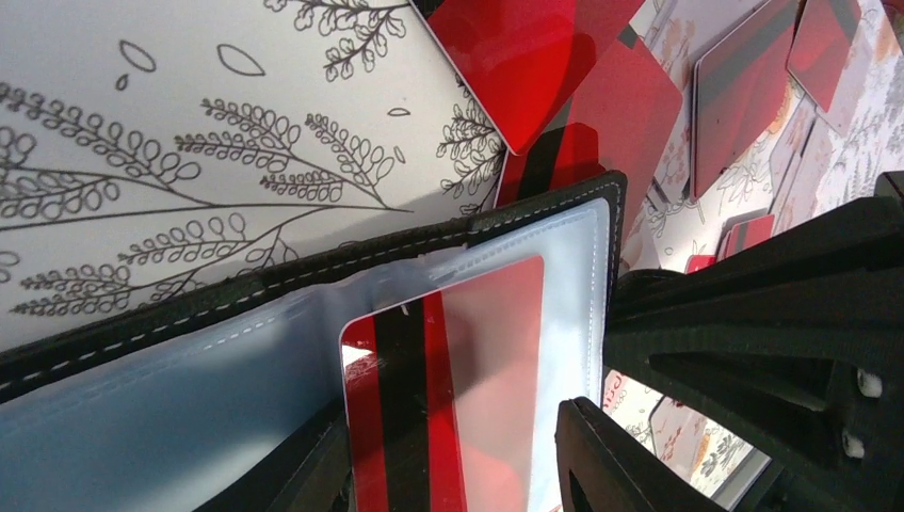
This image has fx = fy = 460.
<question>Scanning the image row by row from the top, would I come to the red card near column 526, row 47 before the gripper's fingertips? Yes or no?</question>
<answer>yes</answer>
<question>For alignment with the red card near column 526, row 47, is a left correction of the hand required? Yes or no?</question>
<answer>no</answer>
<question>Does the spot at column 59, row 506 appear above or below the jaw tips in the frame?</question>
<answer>below</answer>
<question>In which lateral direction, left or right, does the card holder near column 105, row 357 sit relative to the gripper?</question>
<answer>left</answer>
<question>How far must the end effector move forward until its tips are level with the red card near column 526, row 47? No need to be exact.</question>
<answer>about 4 cm</answer>
